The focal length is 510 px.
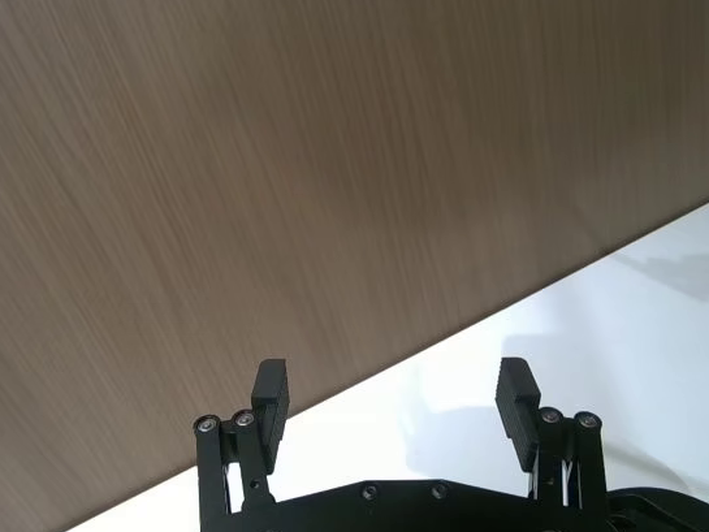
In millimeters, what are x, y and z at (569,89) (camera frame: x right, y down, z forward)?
(185, -152, 433)

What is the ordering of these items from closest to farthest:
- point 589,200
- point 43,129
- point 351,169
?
point 43,129, point 351,169, point 589,200

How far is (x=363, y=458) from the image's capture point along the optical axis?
0.36 meters

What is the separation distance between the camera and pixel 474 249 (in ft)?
1.46

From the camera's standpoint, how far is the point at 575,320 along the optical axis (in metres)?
0.42

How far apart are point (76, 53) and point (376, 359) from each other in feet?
1.00

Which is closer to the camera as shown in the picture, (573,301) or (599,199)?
(573,301)

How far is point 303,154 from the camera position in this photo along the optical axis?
14.28 inches

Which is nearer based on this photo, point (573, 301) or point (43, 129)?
point (43, 129)

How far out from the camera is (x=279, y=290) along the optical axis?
1.267ft

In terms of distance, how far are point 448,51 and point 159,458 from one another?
375mm

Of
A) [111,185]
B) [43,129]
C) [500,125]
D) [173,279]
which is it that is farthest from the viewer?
[500,125]

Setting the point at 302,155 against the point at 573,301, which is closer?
the point at 302,155

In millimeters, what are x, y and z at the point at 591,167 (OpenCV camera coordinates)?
(221, -92, 468)

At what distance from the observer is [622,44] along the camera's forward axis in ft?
1.45

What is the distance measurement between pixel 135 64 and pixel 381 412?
11.46 inches

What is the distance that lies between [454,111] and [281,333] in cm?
21.9

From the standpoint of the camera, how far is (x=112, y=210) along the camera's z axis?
1.074 feet

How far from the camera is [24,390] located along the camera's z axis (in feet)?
1.11

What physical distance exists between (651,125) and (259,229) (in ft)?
1.27

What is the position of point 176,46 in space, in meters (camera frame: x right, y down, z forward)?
(-0.108, -0.133, 0.314)

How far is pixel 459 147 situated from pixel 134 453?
0.34m

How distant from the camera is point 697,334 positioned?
1.206 ft
